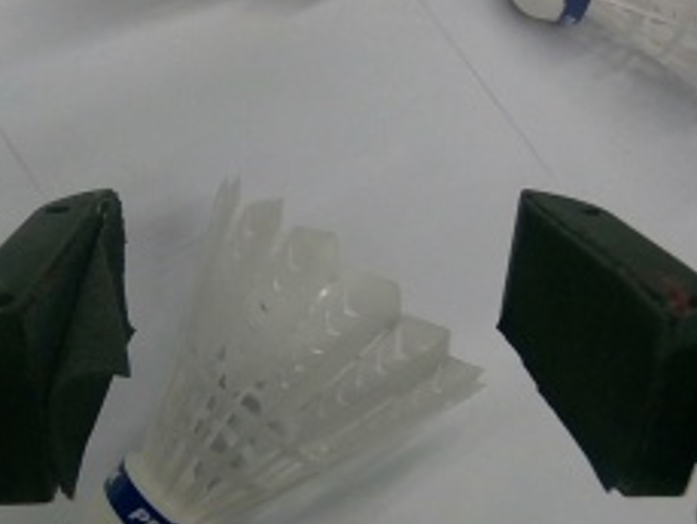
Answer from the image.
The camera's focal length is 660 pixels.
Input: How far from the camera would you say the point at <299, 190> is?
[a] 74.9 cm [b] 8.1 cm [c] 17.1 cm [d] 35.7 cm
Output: [c] 17.1 cm
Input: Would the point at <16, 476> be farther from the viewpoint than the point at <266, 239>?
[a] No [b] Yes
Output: [a] No
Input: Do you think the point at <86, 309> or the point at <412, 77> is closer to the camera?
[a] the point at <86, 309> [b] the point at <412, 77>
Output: [a] the point at <86, 309>
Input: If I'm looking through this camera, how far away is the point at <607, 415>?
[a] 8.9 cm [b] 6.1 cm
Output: [a] 8.9 cm
